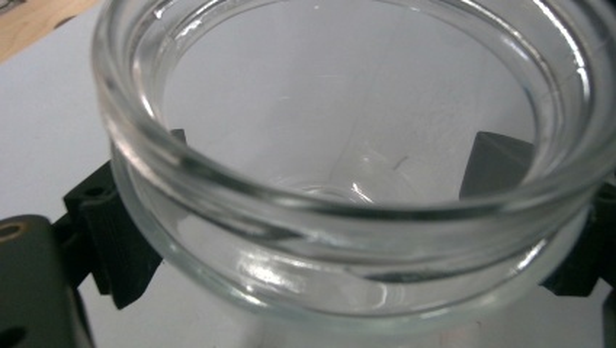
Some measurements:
> The spot at (99, 122) from the spot at (54, 115), distance, in meters? Roughly is fine.
approximately 0.04 meters
> Tell me the distance from the viewpoint to the spot at (138, 231). In meters, please. Roughly is fine.
approximately 0.07 meters
> Which is nearer to the camera, would you say: the spot at (60, 257) or the spot at (99, 122)?
the spot at (60, 257)
> What's the distance from my viewpoint to the spot at (54, 115), in meters? Roughly is fine.
approximately 0.24 meters
> Distance from the spot at (138, 231) to the spot at (54, 21), in meters? Roughly is fine.
approximately 0.39 meters
> the depth at the spot at (182, 228), in meters? Roughly is fine.
approximately 0.07 meters
> Depth estimate for the spot at (54, 21), please. In meters, please. Roughly is fine.
approximately 0.33 meters
